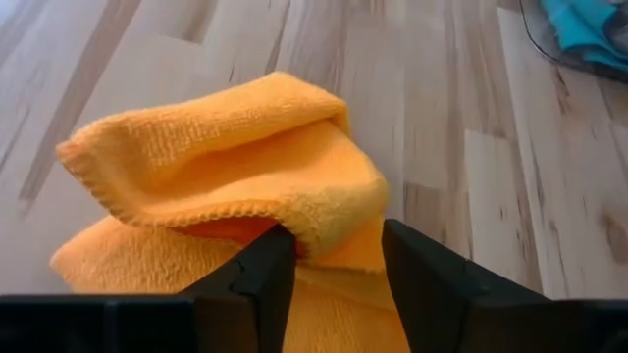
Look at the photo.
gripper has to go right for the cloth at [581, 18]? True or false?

True

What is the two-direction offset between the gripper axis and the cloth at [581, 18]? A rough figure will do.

Right 20 centimeters and up 9 centimeters

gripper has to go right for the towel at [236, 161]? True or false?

False

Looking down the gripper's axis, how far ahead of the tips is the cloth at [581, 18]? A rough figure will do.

Approximately 18 centimeters

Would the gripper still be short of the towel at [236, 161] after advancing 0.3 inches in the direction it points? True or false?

True

